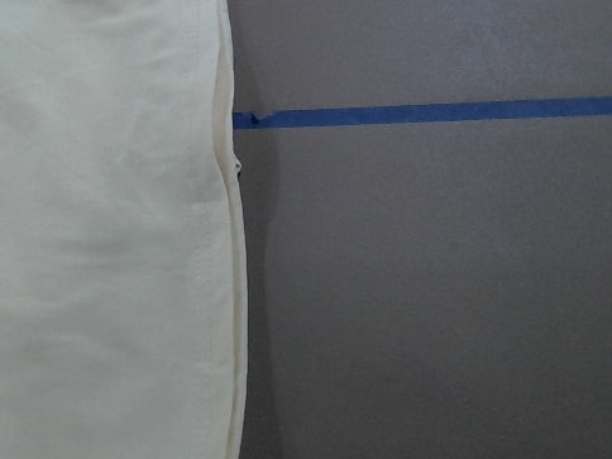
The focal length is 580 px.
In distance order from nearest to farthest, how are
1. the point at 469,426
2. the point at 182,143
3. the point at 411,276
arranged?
the point at 469,426
the point at 411,276
the point at 182,143

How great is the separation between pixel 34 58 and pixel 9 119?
0.135 feet

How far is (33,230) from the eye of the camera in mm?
295

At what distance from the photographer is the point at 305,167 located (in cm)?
29.6

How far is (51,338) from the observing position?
277mm

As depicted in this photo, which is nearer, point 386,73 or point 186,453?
point 186,453

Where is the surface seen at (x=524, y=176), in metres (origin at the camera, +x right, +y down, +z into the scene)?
(0.106, -0.026, 0.283)

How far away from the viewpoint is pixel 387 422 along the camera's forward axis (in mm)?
255

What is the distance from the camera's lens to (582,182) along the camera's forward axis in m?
0.279

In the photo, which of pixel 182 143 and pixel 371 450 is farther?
pixel 182 143

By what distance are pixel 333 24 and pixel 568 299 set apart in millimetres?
186

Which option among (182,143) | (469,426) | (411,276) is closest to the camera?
(469,426)

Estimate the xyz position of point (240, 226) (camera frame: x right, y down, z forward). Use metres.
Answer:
(-0.032, -0.001, 0.288)

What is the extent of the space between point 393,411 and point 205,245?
11.7 centimetres

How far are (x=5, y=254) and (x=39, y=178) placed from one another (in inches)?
1.66

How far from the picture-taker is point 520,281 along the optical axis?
0.268m

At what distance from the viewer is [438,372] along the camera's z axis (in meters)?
0.259

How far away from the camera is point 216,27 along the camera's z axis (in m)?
0.324

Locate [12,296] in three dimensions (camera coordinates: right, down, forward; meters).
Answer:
(-0.143, 0.033, 0.285)

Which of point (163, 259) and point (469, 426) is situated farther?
point (163, 259)

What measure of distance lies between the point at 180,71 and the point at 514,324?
0.700 ft

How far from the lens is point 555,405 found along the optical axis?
250 millimetres

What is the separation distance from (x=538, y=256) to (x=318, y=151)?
0.384 ft
